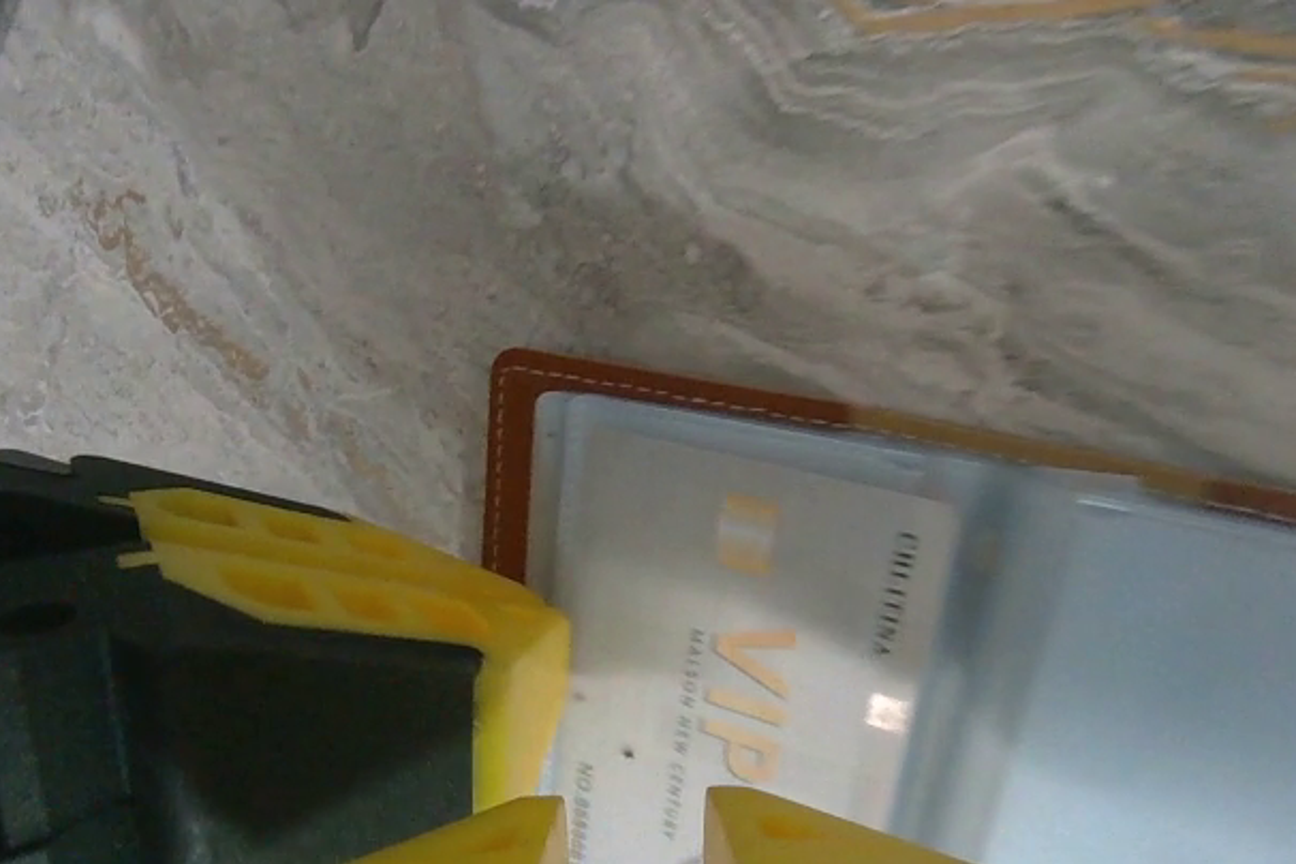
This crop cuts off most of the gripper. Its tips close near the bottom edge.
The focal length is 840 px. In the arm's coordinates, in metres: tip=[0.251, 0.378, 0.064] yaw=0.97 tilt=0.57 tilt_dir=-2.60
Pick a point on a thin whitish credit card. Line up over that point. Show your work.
Thin whitish credit card: at (749, 599)
Going straight down, the gripper lands at: (764, 699)
Gap right in the image ≈ -0.003 m
Gap up in the image ≈ 0.015 m
Image right, in the arm's axes = (cos(yaw), sin(yaw)) = (cos(0.97), sin(0.97)) = (0.565, 0.825)
Image up, in the arm's axes = (-sin(yaw), cos(yaw)) = (-0.825, 0.565)
Move = gap right × image right + gap up × image up = -0.003 × (0.565, 0.825) + 0.015 × (-0.825, 0.565) = (-0.014, 0.006) m
Goal = tip + move = (0.251, 0.378) + (-0.014, 0.006) = (0.237, 0.384) m
Distance to move = √((-0.014)² + 0.006²) = 0.015 m
Already lined up (within 0.02 m)? 0.015 < 0.02, so yes
